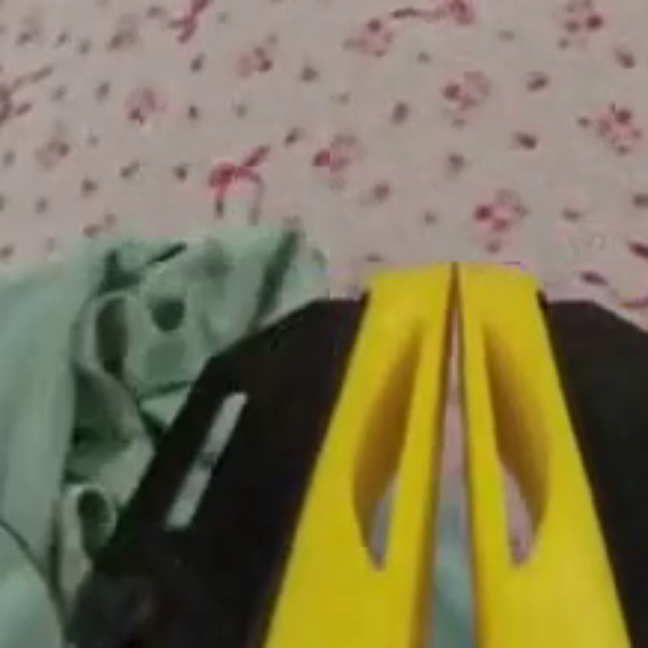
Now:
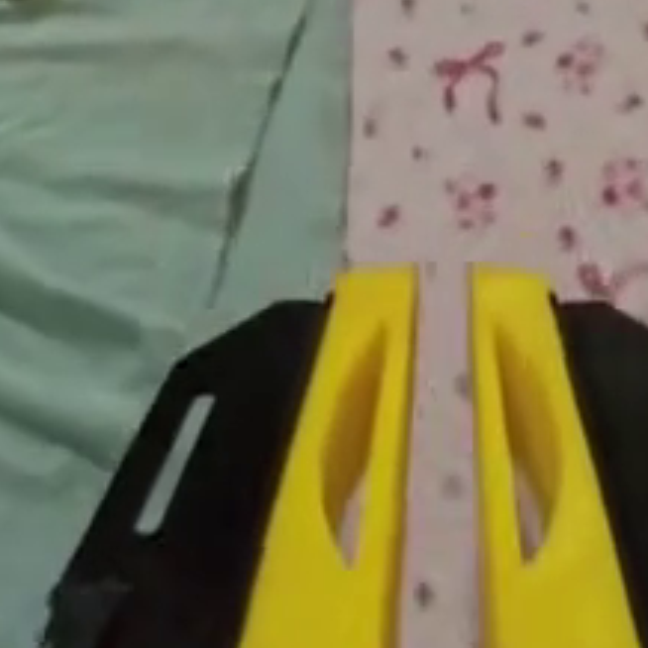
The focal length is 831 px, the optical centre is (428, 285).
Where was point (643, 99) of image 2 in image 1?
out of view
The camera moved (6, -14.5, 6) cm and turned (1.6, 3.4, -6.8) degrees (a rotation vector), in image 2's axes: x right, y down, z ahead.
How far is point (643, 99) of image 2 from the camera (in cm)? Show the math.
Match in image 1: out of view, so can't triangulate
Depth ≈ 26.4 cm
